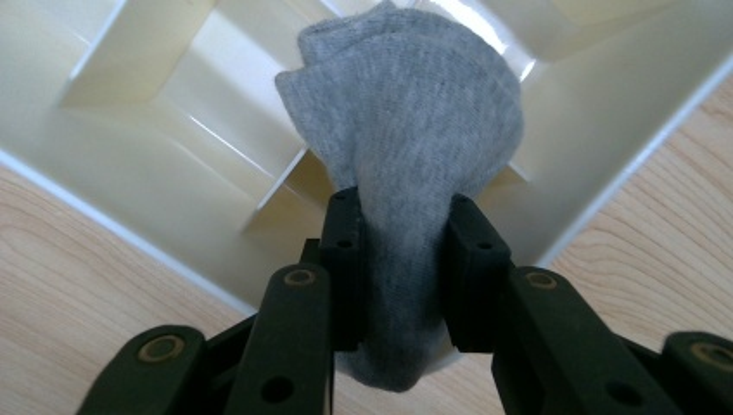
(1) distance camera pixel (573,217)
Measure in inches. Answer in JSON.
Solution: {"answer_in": 3.3}
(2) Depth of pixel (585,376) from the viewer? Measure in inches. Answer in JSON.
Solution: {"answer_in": 1.9}
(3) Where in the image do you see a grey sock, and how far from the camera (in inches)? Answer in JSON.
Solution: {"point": [415, 146], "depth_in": 3.3}
